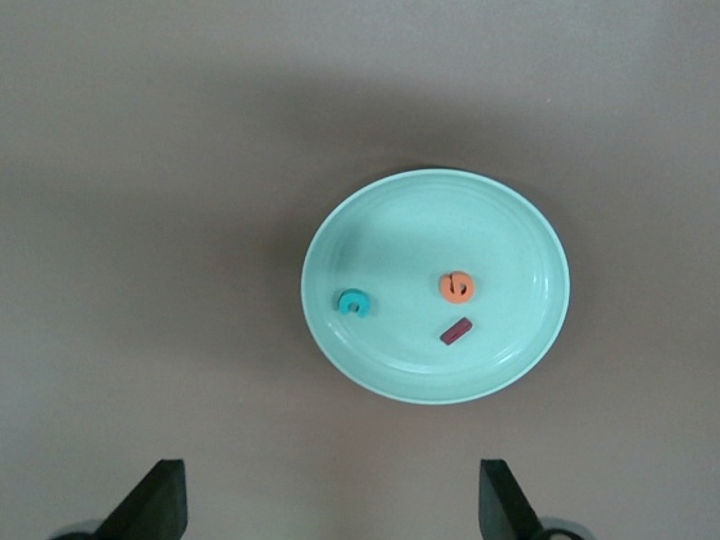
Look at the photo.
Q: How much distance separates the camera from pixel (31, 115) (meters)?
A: 0.368
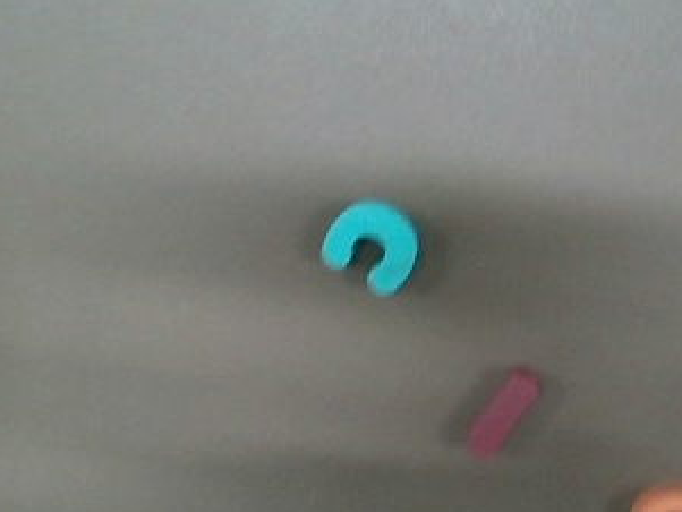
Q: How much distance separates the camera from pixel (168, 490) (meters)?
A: 0.263
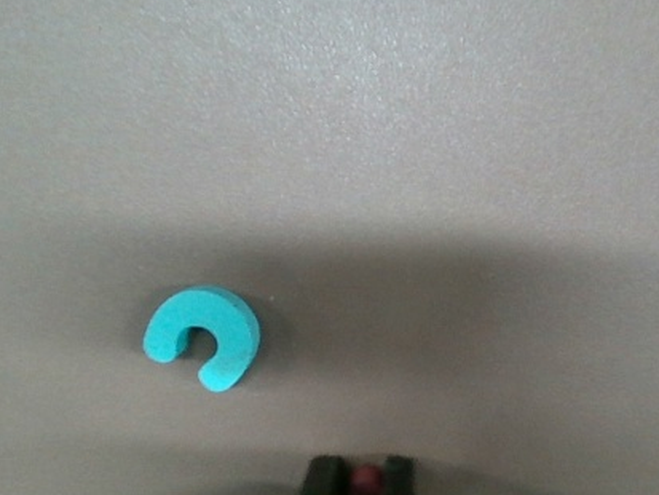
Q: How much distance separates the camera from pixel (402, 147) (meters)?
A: 0.145
